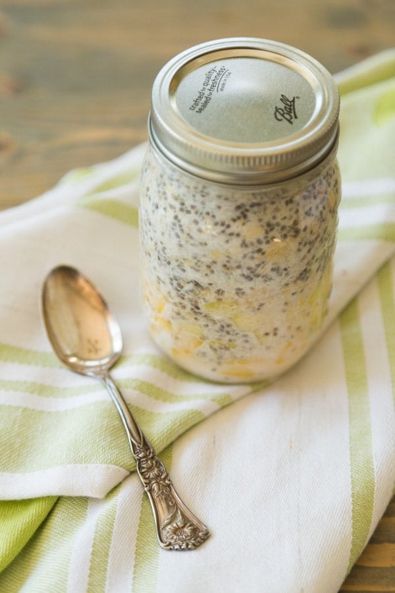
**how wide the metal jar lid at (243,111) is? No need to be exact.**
71 millimetres

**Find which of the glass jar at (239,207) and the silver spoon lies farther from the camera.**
the silver spoon

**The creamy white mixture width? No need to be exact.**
78 millimetres

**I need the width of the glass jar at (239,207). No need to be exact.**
77 millimetres

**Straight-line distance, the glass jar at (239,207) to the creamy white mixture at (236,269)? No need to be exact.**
28 millimetres

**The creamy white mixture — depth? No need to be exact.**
413 millimetres

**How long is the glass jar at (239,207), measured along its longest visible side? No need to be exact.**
135 millimetres

